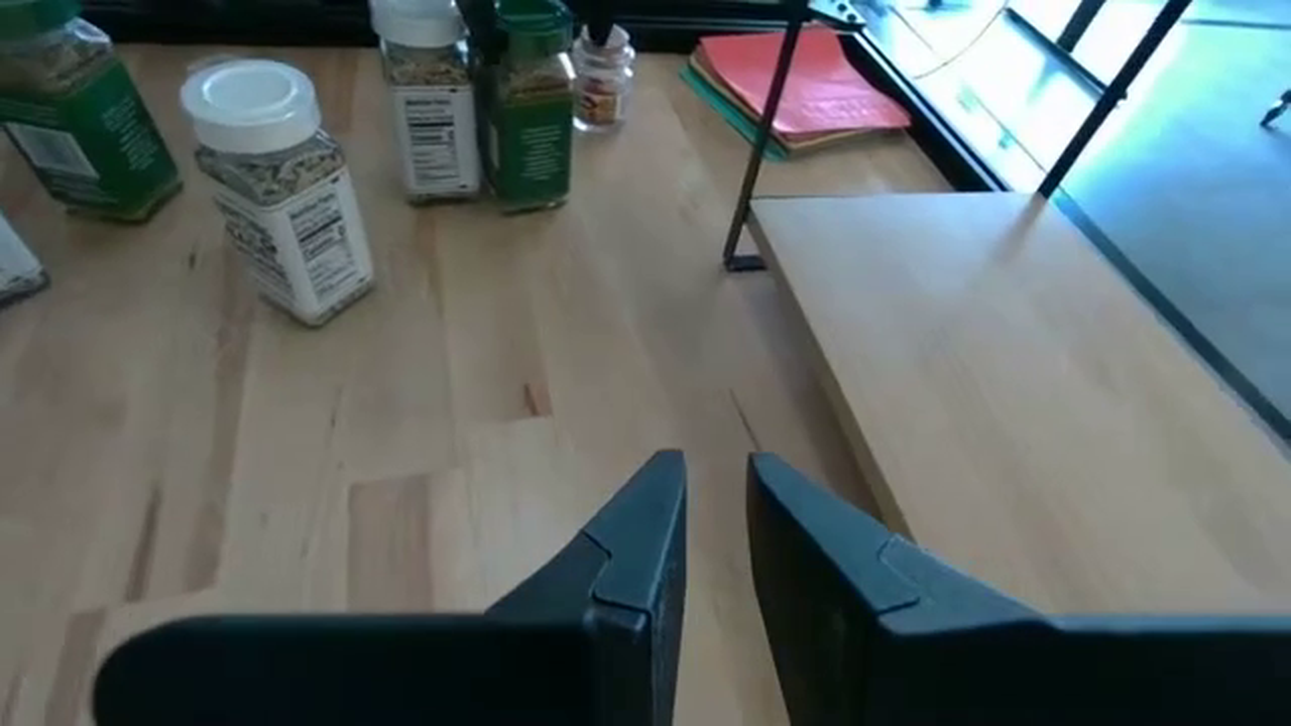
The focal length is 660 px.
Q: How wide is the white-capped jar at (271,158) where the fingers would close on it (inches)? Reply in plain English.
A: The white-capped jar at (271,158) is approximately 2.1 inches in width.
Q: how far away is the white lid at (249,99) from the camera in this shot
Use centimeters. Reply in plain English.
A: In camera coordinates, the white lid at (249,99) has a depth of 23.9 centimeters.
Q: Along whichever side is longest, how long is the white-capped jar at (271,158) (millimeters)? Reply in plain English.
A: The longest side of the white-capped jar at (271,158) is approximately 111 millimeters.
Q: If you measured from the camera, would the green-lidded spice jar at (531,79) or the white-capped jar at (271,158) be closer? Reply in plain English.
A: In the depth comparison of the green-lidded spice jar at (531,79) and the white-capped jar at (271,158), the closer one is the white-capped jar.
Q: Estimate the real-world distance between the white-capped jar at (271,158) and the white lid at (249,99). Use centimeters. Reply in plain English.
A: The white lid at (249,99) lies at a distance from the white-capped jar at (271,158) of about 2.1 centimeters.
